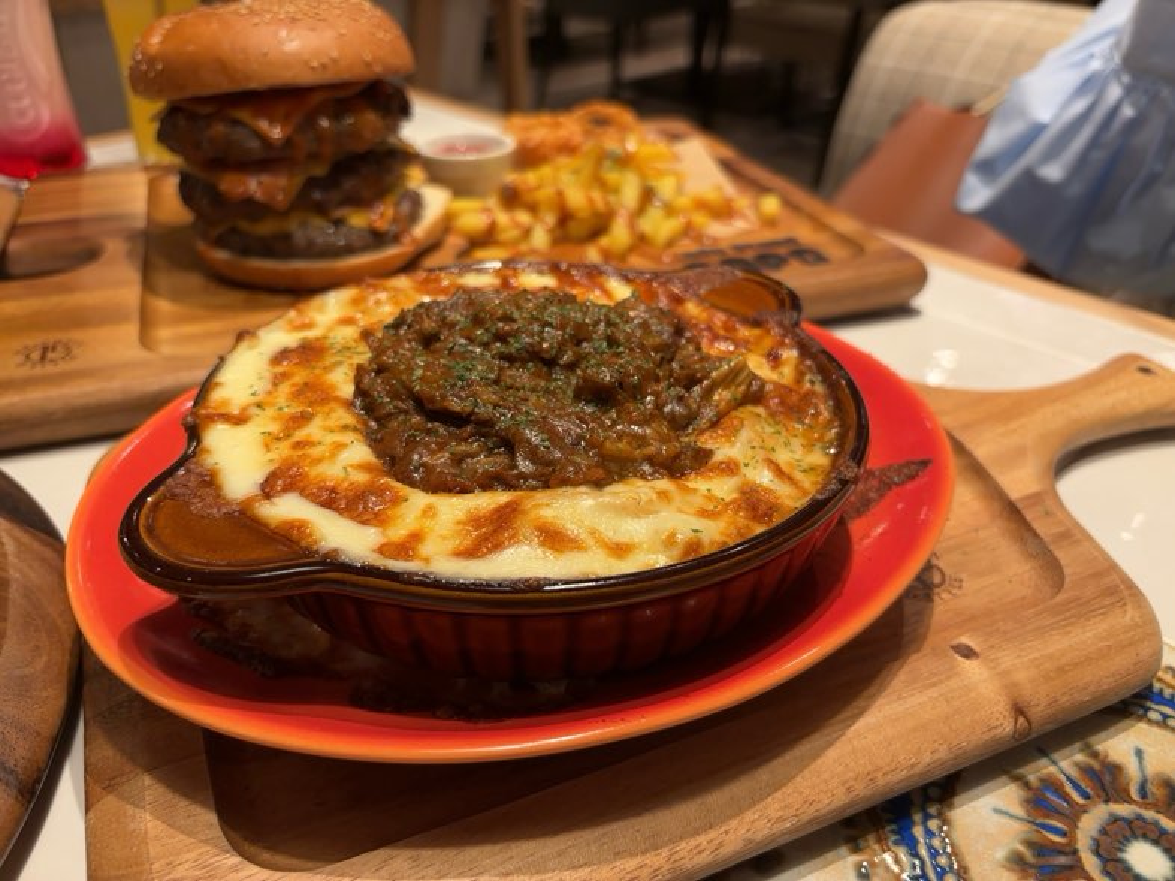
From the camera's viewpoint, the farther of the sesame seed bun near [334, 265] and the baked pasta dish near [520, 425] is the sesame seed bun.
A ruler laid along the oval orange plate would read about 20 cm.
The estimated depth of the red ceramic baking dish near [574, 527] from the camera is 30 cm.
